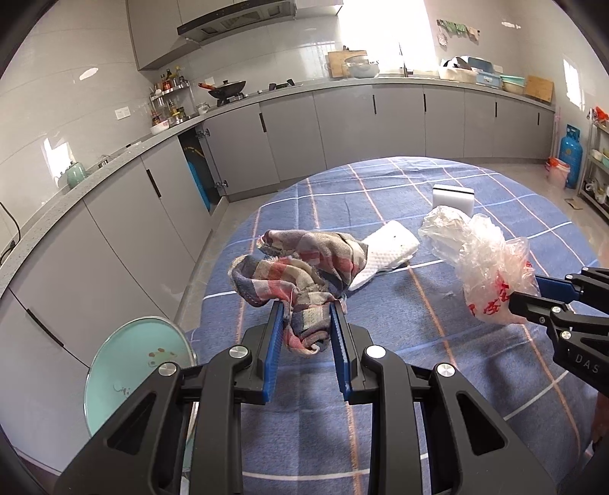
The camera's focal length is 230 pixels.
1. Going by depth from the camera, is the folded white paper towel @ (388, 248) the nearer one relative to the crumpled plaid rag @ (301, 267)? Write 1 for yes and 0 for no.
0
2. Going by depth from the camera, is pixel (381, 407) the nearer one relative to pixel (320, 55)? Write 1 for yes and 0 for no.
1
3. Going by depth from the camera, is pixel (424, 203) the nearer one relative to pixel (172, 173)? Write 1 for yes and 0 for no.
1
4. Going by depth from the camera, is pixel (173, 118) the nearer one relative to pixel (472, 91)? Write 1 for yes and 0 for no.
0
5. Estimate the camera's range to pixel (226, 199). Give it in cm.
184.2 centimetres
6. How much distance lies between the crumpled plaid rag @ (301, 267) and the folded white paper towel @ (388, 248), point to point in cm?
14.6 centimetres
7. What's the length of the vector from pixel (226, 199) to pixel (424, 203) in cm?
176.3 centimetres
